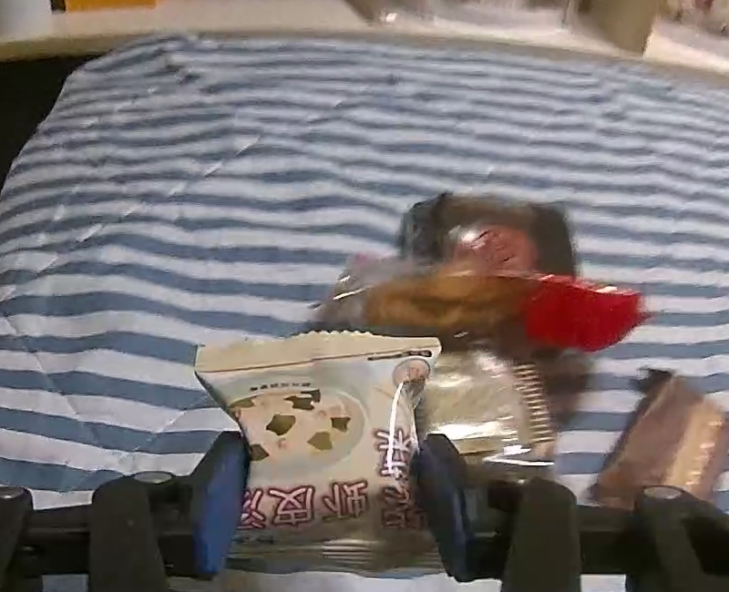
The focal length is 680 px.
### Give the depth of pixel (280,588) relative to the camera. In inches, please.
That's 8.2 in.

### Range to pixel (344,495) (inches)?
That's 5.4 in.

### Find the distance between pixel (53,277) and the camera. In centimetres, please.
That's 28.5 cm.

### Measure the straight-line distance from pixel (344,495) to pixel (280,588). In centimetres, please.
Best guess: 9.2 cm.

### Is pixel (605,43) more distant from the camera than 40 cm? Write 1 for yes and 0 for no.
1

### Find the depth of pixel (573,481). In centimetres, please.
I'd estimate 25.5 cm.

